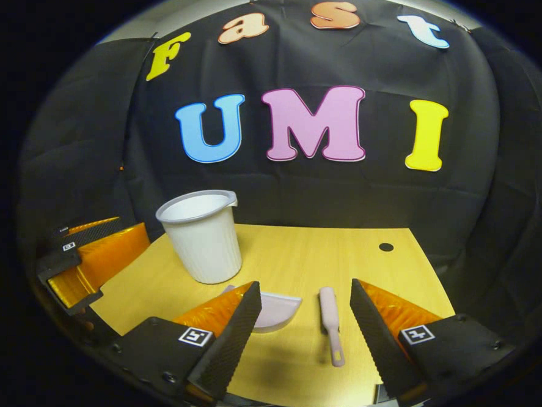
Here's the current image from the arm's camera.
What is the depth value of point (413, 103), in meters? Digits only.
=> 0.284
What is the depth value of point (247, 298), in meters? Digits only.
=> 0.106
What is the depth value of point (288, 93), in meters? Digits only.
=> 0.358
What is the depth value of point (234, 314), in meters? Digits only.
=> 0.087
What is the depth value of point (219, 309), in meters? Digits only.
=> 0.091
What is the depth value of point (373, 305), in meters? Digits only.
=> 0.083
